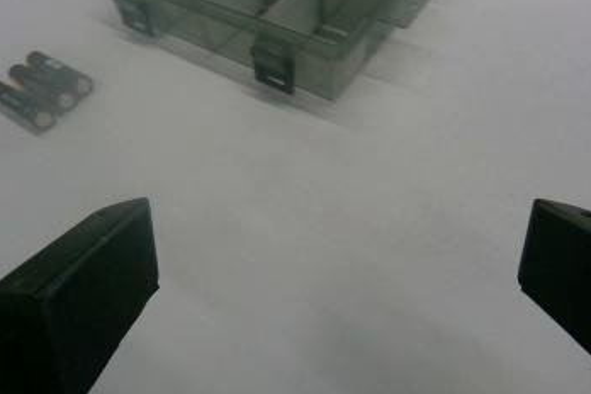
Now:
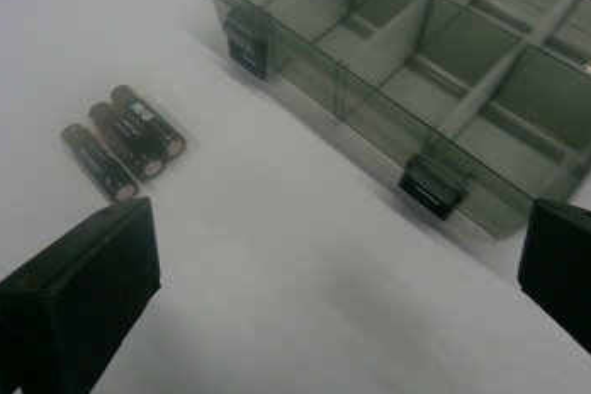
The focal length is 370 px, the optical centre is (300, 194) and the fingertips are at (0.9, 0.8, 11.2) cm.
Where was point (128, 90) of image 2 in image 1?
[41, 55]
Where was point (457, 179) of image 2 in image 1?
[280, 47]
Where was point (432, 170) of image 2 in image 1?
[265, 49]
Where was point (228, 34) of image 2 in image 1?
[118, 5]
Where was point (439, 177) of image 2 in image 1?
[268, 52]
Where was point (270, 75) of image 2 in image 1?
[158, 35]
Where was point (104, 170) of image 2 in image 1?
[23, 103]
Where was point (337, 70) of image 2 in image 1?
[192, 1]
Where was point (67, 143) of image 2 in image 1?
out of view
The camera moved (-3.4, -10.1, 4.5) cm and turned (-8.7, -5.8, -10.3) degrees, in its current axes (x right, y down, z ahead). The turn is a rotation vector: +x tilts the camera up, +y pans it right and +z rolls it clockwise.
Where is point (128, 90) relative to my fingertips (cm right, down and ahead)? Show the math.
In image 1: (41, 55)
Lens distortion: small
Corrected for the turn = (41, 55) rotated by (8.7, 5.8, 10.3) degrees = (109, -45)
Shift in y = -45 - 90 = -135 px
Pixels from centre = -45 - 194 = -239 px
Depth = (focal length * move down - pixels from centre * move ahead) / shift = (370 * (-10.1) - (-239) * 4.5) / (-135) = (-3737 - (-1075.5)) / (-135) = -2661.5 / (-135) = 19.7 cm
Right of the camera ~ -9.3 cm
Down from the camera ~ -5.6 cm
Offset = (right, down, depth) - fingertips = (-9.3, -5.6, 19.7) - (0.9, 0.8, 11.2) = (-10.2, -6.4, 8.5) cm
Between the fingers? no
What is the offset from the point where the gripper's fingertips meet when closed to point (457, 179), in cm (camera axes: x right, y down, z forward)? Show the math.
In image 1: (280, 47)
Lens distortion: small
Corrected for the turn = (280, 47) rotated by (8.7, 5.8, 10.3) degrees = (351, -21)
Shift in y = -21 - 179 = -200 px
Pixels from centre = -21 - 194 = -215 px
Depth = (focal length * move down - pixels from centre * move ahead) / shift = (370 * (-10.1) - (-215) * 4.5) / (-200) = (-3737 - (-967.5)) / (-200) = -2769.5 / (-200) = 13.8 cm
Right of the camera = (x - centre x) * depth / focal length = (457 - 300) * 13.8 / 370 = 5.9 cm
Down from the camera = (y - centre y) * depth / focal length = (179 - 194) * 13.8 / 370 = -0.6 cm
Offset = (right, down, depth) - fingertips = (5.9, -0.6, 13.8) - (0.9, 0.8, 11.2) = (5.0, -1.4, 2.6) cm
Between the fingers? no
